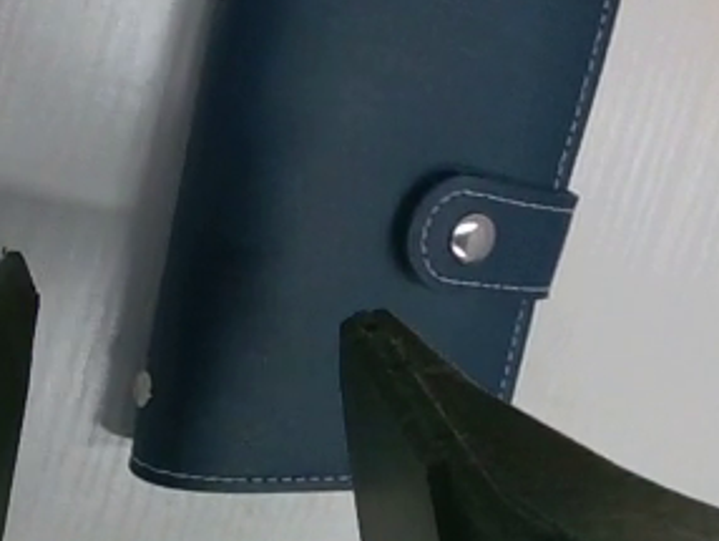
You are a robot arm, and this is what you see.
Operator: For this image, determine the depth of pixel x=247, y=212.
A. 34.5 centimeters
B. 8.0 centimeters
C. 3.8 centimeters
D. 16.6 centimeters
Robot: D.
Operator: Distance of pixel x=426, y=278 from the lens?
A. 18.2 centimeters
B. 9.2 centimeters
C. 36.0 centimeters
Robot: A.
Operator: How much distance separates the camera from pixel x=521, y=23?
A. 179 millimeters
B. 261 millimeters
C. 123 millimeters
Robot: A.
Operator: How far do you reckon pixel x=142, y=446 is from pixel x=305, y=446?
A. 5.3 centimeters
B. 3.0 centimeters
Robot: B.
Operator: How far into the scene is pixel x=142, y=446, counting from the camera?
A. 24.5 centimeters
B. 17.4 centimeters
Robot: B.
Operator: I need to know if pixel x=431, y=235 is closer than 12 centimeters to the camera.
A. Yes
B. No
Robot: B.
